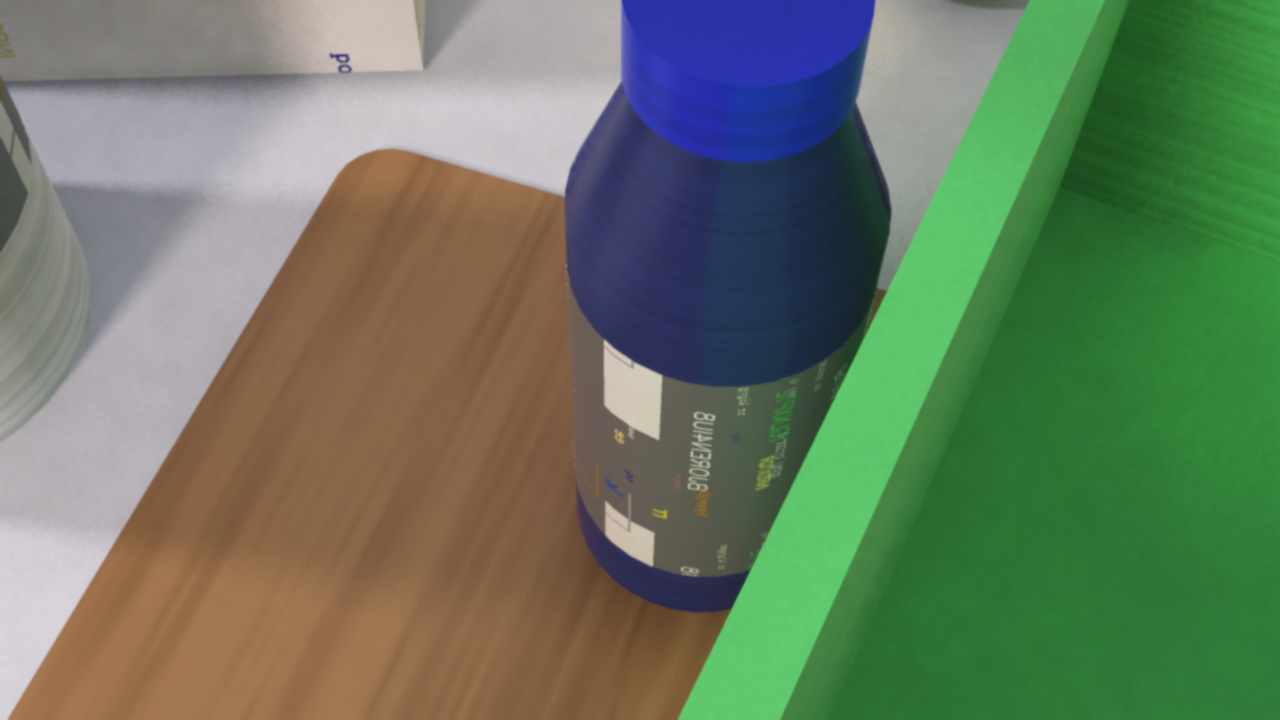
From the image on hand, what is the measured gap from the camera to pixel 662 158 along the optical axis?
0.632 ft

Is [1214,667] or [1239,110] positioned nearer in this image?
[1214,667]

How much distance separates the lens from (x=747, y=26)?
0.594 feet

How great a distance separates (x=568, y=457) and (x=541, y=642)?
0.123 feet

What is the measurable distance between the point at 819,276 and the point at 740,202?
17 mm

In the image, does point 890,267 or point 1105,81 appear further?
point 890,267

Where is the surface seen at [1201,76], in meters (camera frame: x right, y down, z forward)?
(0.104, -0.053, 0.290)

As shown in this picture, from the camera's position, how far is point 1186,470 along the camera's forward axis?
292mm

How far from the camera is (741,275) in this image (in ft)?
0.652

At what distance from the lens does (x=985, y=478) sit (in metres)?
0.290

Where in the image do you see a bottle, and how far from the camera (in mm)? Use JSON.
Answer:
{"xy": [716, 280], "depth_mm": 199}

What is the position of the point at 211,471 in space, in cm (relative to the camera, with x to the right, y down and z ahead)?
(-8.0, 2.1, 29.2)

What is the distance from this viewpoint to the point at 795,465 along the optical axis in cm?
24.0

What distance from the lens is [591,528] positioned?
0.903 ft

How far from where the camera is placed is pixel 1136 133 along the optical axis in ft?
1.010

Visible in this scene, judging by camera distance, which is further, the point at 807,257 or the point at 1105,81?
the point at 1105,81

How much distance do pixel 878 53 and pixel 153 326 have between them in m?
0.170

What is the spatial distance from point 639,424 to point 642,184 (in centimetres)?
4.6
